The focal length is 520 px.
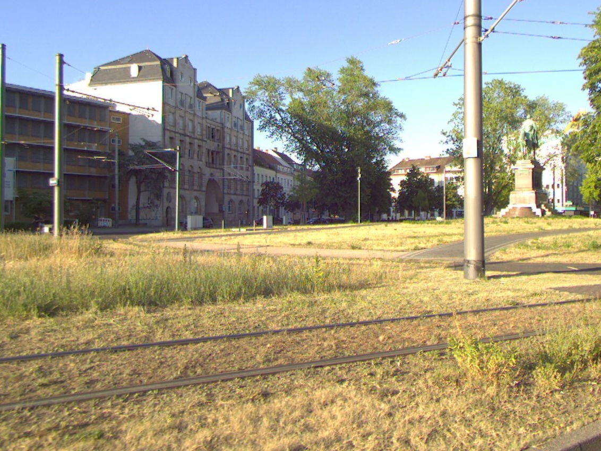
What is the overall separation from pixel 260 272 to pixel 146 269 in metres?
2.17

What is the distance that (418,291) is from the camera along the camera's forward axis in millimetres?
9503

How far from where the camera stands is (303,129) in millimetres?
67397

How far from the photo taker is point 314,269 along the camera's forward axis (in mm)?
10267

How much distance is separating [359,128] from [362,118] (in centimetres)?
579

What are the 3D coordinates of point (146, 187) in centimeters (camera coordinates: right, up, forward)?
(-2205, 524, 7450)

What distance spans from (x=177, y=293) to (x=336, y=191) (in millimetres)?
60724

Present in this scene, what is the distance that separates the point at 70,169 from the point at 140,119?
41.0ft

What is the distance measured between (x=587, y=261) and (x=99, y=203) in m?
66.7

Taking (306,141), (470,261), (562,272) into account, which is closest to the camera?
(470,261)

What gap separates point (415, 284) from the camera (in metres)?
10.1

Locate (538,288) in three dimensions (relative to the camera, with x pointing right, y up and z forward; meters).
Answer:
(4.59, -1.17, 10.19)

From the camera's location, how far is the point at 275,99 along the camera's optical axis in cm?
6597

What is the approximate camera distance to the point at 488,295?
9.29 meters

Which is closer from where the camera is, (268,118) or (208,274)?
(208,274)

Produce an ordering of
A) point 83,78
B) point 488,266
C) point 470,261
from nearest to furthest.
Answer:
1. point 470,261
2. point 488,266
3. point 83,78

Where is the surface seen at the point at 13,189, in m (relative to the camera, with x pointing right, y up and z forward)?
(-34.53, 4.20, 62.57)

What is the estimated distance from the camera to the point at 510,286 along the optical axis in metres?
10.3

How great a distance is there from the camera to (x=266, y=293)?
31.0ft

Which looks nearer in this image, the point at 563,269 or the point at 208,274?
the point at 208,274

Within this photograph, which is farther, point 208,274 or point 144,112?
point 144,112

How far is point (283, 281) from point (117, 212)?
69071mm

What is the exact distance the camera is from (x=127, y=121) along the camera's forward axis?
7513 cm
